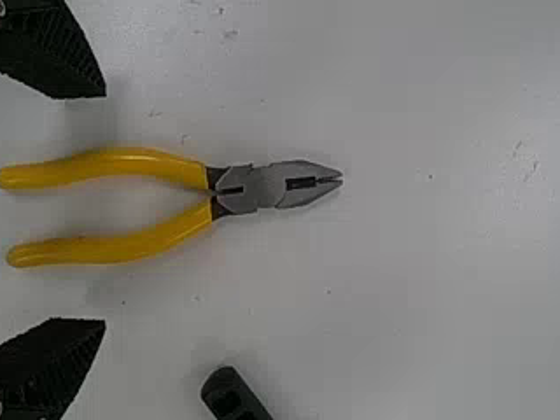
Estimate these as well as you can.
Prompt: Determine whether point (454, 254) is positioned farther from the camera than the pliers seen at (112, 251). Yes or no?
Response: Yes.

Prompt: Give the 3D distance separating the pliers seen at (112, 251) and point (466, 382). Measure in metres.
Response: ~0.193 metres.

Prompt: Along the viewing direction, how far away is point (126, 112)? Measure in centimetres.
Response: ~17.4 centimetres.

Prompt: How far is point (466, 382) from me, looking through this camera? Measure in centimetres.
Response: ~20.9 centimetres.

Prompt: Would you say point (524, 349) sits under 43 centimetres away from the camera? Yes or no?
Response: Yes.

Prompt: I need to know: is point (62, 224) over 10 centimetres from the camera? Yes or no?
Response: Yes.

